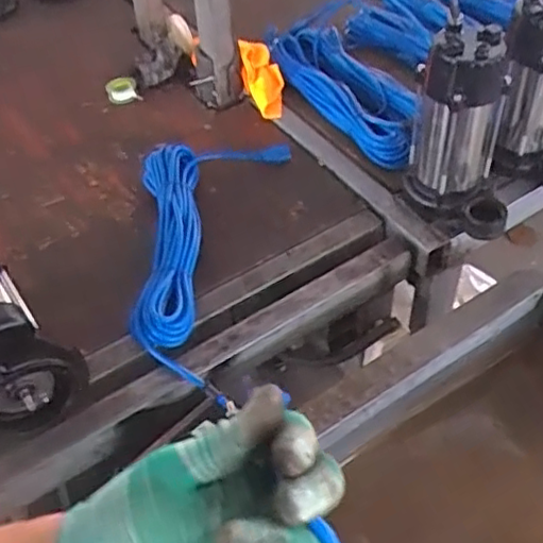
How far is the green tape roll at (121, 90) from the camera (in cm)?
114.2
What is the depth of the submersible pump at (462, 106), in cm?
83.0
